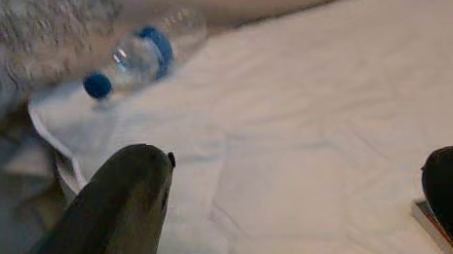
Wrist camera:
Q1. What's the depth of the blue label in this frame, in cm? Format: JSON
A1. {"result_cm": 49.1}

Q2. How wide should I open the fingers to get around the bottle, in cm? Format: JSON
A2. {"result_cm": 6.3}

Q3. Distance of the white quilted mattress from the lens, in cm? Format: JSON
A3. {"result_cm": 43.7}

